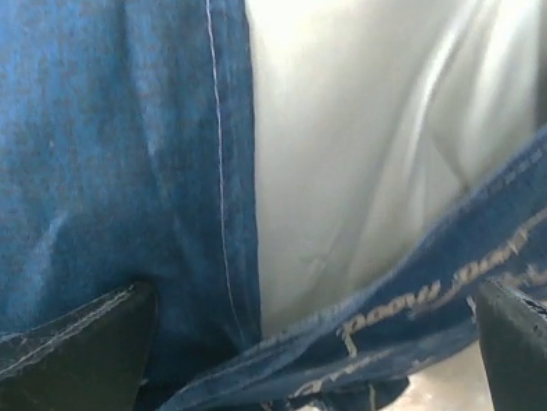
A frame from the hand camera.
Is point x=220, y=258 or point x=17, y=404 the nearer one?
Point x=17, y=404.
Could you check if point x=28, y=248 is closer to the camera than 2 in? (Y/N)
N.
If I'm looking through this camera, how far away is point x=501, y=400?
4.7 in.
does the camera sit more than 8 in from point x=104, y=96
(Y/N)
N.
how far point x=220, y=258 from point x=17, y=404
2.7 in.
